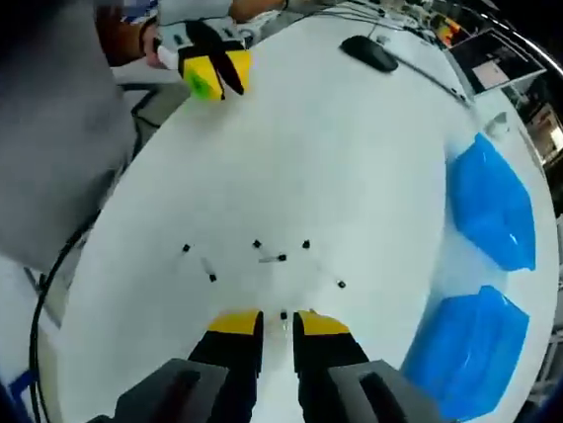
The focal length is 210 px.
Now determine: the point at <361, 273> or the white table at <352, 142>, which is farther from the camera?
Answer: white table at <352, 142>
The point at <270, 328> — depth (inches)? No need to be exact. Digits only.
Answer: 5
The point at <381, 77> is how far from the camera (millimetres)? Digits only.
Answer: 241
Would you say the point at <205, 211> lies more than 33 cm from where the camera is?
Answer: No.
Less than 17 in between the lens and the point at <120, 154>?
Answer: Yes.
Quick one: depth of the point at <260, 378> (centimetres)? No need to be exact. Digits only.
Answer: 11
